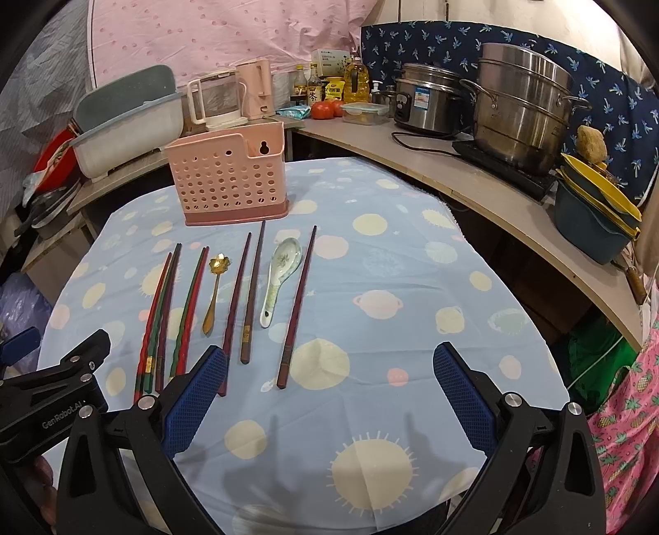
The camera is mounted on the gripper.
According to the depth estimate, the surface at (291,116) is 87cm from the camera.
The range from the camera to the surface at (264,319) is 25cm.
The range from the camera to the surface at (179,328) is 24cm.
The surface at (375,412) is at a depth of 19cm.
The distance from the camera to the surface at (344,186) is 48cm.
